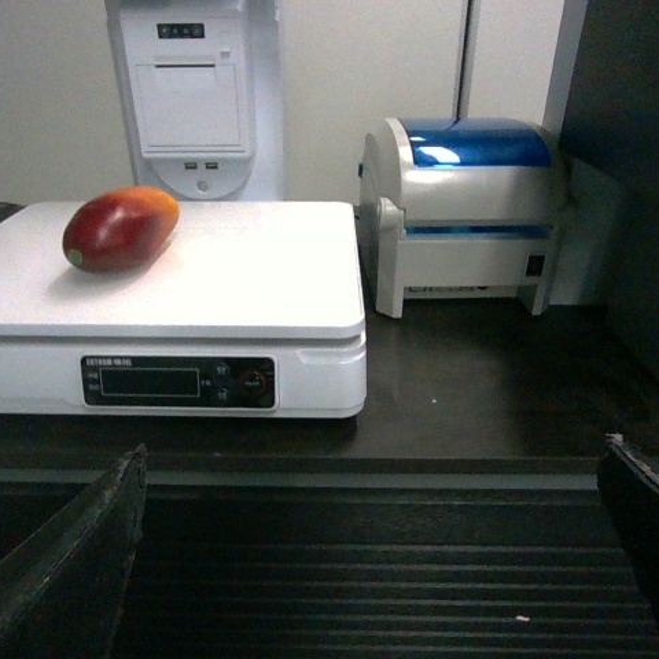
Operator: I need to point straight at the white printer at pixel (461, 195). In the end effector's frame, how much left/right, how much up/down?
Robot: right by 4.6 inches / down by 2.5 inches
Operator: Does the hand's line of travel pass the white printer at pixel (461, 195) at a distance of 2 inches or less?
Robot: no
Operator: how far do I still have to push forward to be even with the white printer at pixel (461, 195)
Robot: 16.4 inches
